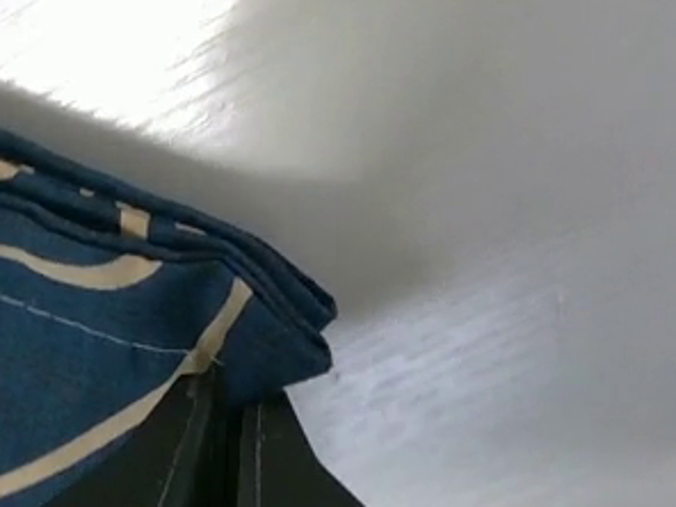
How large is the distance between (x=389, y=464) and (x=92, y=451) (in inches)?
2.19

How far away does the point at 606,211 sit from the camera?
15.1 cm

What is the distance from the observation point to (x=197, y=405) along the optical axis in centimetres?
12.8

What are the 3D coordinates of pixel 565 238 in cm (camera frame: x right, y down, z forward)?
(3.7, -0.2, 15.3)

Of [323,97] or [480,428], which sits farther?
[480,428]

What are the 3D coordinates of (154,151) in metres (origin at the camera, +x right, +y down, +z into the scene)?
(-0.031, -0.017, 0.149)

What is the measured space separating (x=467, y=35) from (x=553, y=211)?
0.032 meters

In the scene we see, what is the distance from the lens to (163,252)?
0.146m

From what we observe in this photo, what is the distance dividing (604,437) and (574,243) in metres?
0.039

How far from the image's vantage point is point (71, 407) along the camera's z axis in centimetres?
15.5

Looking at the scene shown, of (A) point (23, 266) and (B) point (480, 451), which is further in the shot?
(B) point (480, 451)

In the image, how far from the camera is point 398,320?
6.25 inches

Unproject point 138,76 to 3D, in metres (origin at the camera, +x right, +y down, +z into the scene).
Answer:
(-0.032, -0.029, 0.144)

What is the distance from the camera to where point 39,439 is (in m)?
0.157

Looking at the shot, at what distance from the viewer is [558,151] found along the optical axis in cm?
14.8

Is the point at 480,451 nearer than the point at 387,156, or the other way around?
the point at 387,156

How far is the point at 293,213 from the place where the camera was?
0.152 m

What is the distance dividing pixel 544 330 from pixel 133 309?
0.071 meters

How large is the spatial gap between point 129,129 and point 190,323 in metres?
0.034

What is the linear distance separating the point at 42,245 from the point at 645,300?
4.02 inches

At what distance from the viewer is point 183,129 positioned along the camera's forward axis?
0.483ft
